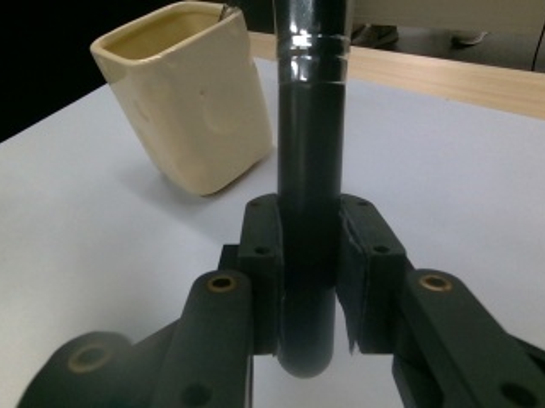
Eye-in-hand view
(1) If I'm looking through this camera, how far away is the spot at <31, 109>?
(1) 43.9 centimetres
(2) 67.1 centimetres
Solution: 2
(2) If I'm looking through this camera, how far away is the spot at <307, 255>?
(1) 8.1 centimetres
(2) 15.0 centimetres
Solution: 1
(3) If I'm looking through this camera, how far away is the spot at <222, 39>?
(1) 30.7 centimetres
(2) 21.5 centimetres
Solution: 2
